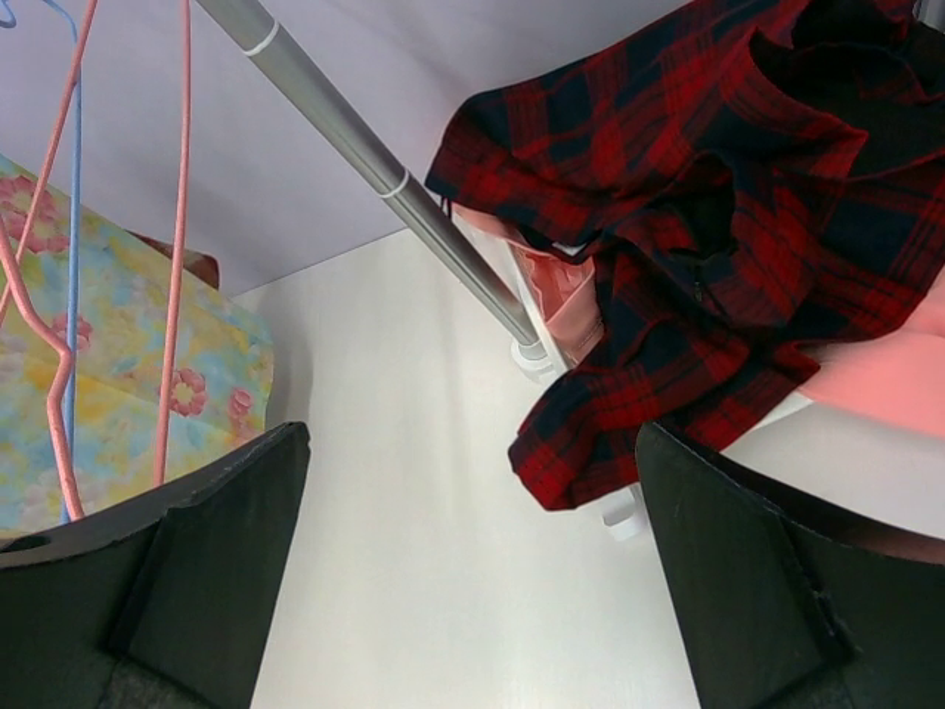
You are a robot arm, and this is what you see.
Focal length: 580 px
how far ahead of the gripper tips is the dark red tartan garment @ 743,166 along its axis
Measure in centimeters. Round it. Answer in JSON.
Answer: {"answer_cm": 19}
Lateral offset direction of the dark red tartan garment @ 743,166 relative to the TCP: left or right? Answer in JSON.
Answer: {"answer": "right"}
